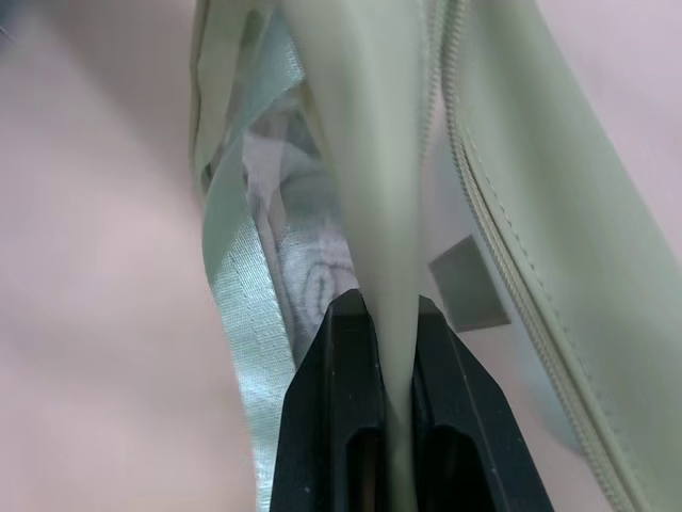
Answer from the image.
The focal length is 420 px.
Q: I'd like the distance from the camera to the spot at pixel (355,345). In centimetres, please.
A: 6.8
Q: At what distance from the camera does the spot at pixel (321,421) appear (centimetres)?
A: 6.1
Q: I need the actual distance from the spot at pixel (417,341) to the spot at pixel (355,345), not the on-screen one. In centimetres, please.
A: 1.0
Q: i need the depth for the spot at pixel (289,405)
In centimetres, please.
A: 6.3
